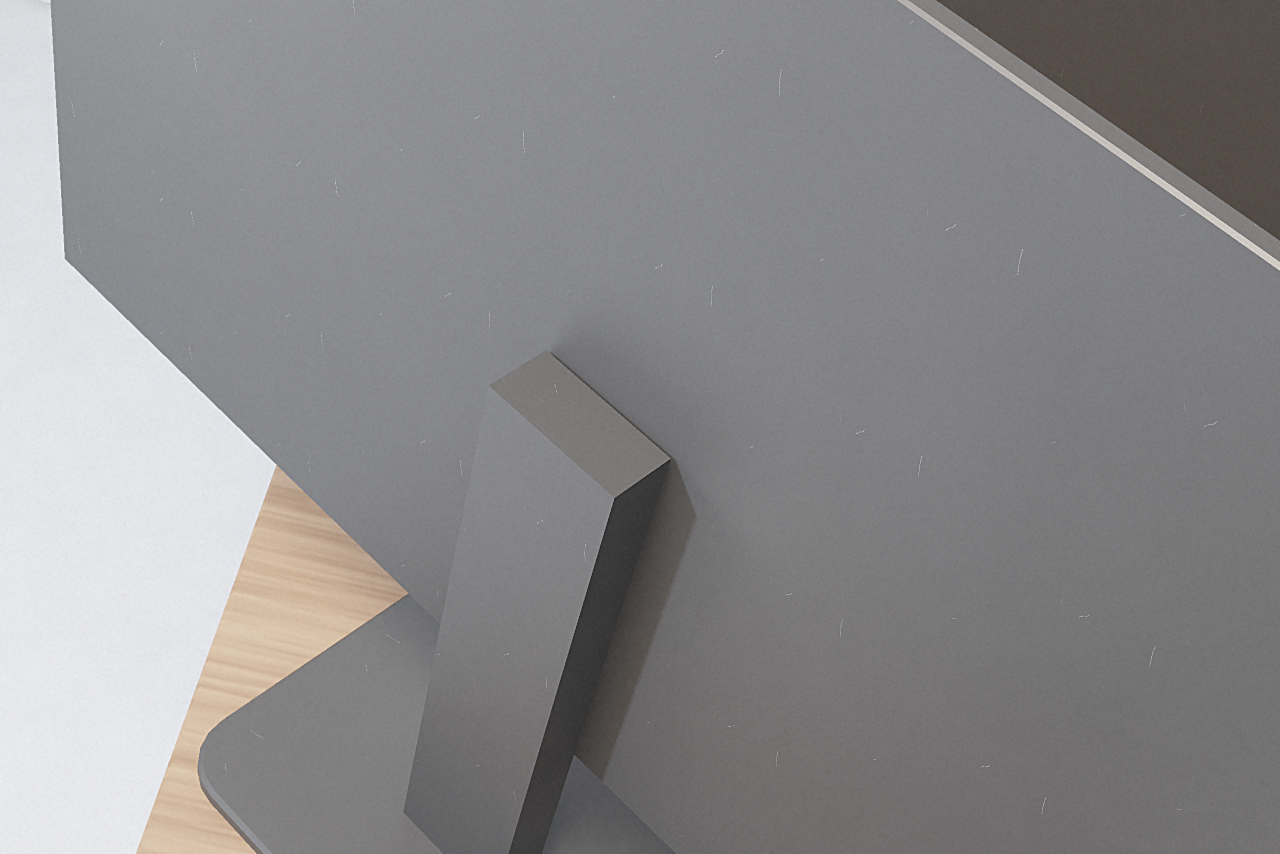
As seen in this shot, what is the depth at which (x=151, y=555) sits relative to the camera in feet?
6.083

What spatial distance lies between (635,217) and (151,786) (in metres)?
1.313

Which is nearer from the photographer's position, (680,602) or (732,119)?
(732,119)

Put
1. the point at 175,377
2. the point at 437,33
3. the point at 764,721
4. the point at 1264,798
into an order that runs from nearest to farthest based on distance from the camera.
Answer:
the point at 1264,798, the point at 437,33, the point at 764,721, the point at 175,377

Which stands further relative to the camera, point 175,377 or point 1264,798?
point 175,377

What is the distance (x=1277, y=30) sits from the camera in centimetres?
94.8

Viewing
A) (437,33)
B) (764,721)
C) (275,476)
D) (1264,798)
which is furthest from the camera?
(275,476)

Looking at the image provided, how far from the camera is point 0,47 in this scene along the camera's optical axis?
229.4 cm

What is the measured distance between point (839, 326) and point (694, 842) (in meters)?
0.254

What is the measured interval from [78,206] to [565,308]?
0.302 m

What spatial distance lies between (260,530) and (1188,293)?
1.798 ft

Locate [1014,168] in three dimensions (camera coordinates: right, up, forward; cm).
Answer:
(8.5, 5.9, 41.9)

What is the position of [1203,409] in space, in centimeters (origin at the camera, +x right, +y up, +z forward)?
(12.7, 0.4, 41.4)

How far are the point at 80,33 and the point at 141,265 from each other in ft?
0.333

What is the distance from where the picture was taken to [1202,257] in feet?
1.295

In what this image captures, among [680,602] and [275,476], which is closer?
[680,602]

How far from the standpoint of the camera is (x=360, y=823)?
2.491ft

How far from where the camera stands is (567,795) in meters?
0.786

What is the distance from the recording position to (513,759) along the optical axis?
0.673 metres

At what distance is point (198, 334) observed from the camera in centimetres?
75.0

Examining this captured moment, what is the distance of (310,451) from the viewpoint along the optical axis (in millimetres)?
730

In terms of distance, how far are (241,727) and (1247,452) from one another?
491 millimetres

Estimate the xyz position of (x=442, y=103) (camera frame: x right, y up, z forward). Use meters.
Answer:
(-0.060, 0.098, 0.559)
